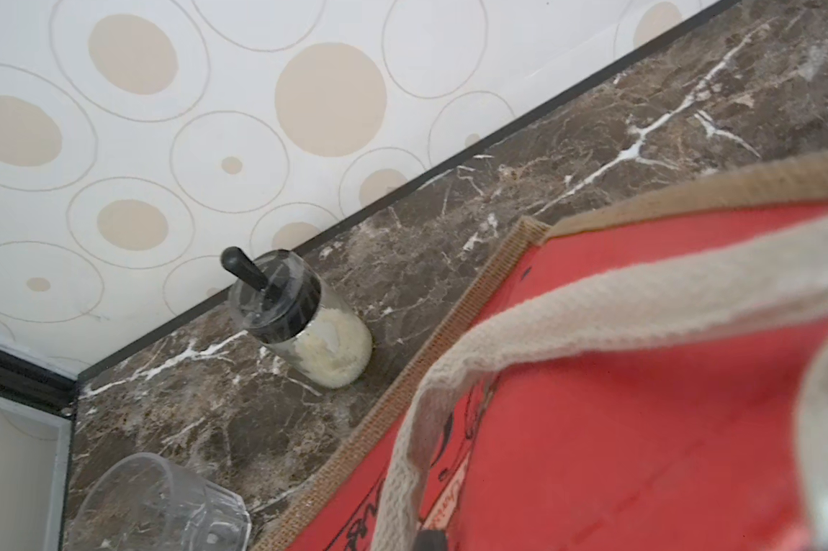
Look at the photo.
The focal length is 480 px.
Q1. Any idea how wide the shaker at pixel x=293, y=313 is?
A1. 59 millimeters

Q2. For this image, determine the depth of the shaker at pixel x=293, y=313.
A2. 335 millimeters

